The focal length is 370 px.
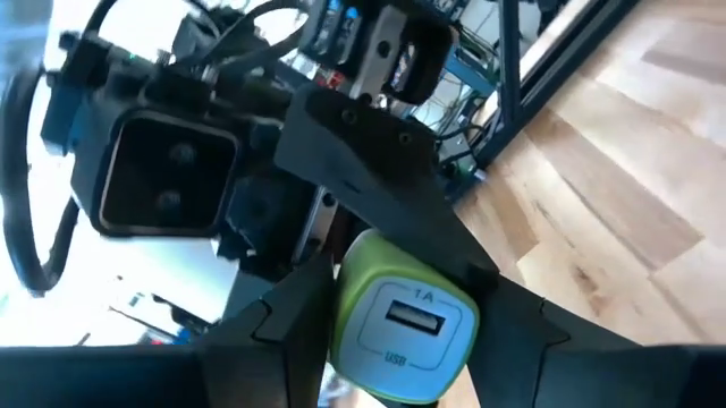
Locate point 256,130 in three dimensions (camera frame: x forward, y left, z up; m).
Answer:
(0.140, 0.041, 0.029)

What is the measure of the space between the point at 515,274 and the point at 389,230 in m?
0.327

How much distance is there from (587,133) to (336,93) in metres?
0.365

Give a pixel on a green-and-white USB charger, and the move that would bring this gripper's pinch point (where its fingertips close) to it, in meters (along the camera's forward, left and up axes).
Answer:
(404, 329), offset (-0.033, 0.002, -0.007)

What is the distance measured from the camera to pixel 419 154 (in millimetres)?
137

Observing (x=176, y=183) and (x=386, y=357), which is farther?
(x=176, y=183)

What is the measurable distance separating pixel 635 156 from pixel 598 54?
195 mm

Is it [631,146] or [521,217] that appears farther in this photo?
[521,217]

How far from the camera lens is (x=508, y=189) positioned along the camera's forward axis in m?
0.464

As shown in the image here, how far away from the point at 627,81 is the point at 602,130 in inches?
2.35

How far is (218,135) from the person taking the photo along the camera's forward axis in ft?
0.439

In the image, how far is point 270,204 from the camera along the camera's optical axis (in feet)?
0.478

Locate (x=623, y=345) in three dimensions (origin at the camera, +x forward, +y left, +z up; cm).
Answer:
(5.7, -4.1, -2.2)

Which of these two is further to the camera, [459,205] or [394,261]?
[459,205]

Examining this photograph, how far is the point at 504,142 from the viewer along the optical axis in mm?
513

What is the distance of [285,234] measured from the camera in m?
0.149

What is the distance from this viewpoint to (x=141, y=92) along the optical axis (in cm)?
12.3

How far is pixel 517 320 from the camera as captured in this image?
6.7 centimetres
